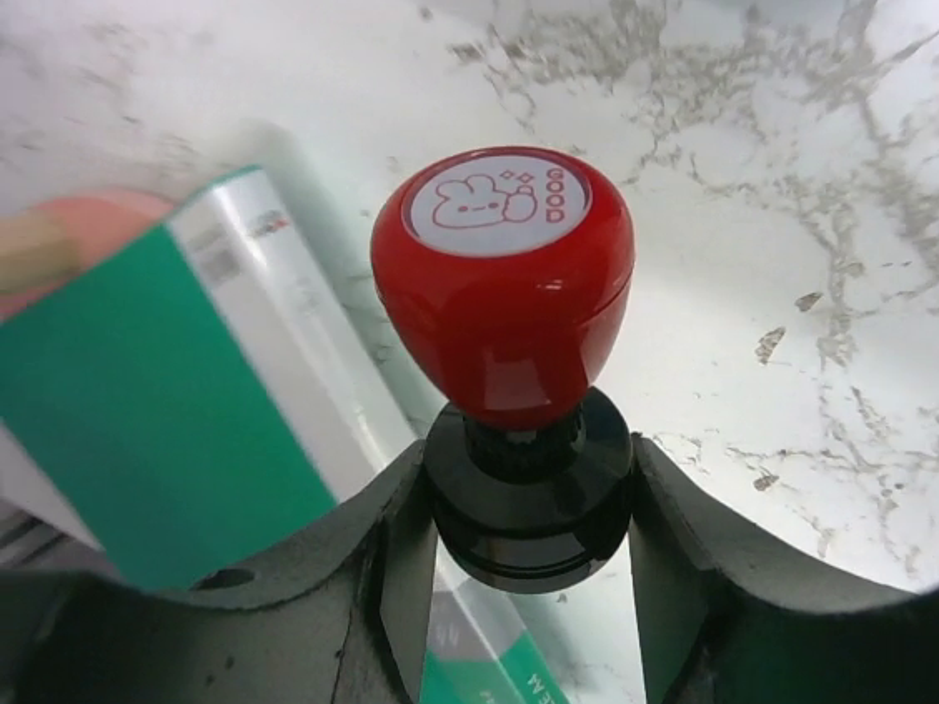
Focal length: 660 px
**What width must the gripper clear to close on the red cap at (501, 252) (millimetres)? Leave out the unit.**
33

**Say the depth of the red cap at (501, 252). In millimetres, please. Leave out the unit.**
80

